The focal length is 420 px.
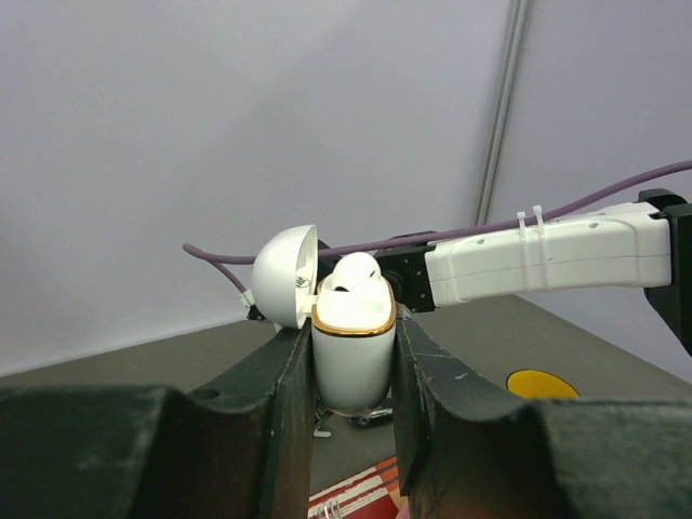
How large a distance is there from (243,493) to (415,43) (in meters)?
0.88

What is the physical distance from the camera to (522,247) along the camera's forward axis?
13.32 inches

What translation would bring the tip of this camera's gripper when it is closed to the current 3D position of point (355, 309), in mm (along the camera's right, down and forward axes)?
(0, -6, -41)

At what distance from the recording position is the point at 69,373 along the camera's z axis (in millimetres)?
602

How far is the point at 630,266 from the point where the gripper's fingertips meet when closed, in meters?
0.27

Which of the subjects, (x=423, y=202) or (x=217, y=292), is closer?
(x=217, y=292)

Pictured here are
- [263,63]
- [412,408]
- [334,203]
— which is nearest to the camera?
[412,408]

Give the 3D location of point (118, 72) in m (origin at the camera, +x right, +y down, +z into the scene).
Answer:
(-0.315, -0.252, 0.563)

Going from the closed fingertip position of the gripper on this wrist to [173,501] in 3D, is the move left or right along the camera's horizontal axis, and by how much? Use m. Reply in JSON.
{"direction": "left", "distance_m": 0.016}

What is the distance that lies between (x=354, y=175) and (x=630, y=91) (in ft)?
1.71

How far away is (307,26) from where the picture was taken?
0.68 m

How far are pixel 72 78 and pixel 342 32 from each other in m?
0.41

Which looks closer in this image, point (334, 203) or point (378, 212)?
point (334, 203)

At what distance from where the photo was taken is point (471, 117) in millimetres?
951

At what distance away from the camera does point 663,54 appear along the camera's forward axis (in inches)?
27.61

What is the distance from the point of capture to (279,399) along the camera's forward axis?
0.07 meters

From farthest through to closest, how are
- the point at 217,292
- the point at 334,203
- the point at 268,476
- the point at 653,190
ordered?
the point at 334,203 > the point at 217,292 > the point at 653,190 > the point at 268,476

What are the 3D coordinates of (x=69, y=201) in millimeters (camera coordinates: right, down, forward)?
(-395, -82, 586)

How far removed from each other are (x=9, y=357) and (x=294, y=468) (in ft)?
2.39

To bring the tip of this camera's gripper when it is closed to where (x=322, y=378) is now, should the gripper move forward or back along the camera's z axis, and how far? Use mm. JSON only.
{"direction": "back", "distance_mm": 39}

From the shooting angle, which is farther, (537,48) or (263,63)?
(537,48)

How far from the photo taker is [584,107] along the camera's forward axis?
32.33 inches

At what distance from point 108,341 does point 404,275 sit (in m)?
0.56

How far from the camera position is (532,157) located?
0.93 m

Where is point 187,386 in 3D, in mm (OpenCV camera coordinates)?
(-232, 179, 595)

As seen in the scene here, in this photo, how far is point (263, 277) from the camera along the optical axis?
0.11 meters

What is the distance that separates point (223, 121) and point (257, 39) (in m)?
0.14
